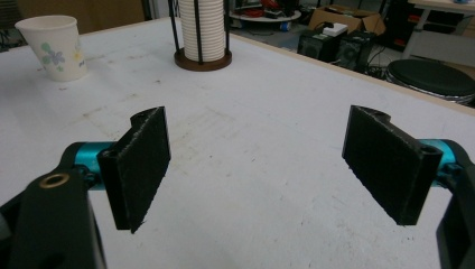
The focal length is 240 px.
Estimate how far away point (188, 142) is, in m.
0.273
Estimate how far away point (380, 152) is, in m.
0.086
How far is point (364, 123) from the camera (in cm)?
9.6
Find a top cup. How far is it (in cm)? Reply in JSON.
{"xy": [49, 33], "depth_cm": 33.2}
